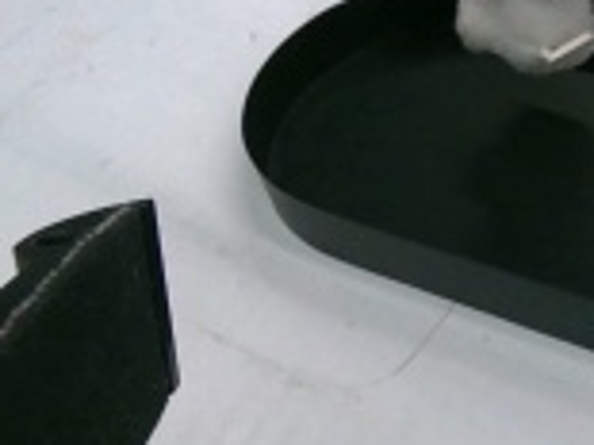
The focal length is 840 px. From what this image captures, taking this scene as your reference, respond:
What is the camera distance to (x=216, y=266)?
338 mm

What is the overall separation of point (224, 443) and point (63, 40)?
0.297 m

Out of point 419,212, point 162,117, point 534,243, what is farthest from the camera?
point 162,117

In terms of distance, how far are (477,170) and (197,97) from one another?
15.4 centimetres

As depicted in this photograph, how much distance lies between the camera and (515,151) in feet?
1.086

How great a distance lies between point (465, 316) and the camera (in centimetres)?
28.5

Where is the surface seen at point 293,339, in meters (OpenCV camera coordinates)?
(0.000, 0.041, 0.302)

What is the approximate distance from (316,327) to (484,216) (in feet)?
0.248

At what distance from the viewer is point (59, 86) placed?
46.4 centimetres

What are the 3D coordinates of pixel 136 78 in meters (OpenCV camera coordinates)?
(-0.079, -0.074, 0.449)

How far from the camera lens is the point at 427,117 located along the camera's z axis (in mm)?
361

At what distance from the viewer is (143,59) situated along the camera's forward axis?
459 millimetres

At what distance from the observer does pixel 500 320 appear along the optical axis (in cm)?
28.0

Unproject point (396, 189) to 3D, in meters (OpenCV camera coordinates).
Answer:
(0.041, -0.013, 0.336)

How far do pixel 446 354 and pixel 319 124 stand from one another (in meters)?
0.139

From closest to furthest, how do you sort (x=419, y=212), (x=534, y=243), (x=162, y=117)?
(x=534, y=243) → (x=419, y=212) → (x=162, y=117)

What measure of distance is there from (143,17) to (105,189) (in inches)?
5.64

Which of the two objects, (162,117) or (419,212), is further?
(162,117)

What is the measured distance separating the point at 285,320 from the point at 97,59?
0.227 meters

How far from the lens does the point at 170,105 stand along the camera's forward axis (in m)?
0.422

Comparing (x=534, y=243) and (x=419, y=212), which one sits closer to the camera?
(x=534, y=243)

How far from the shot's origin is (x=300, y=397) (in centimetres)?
28.4
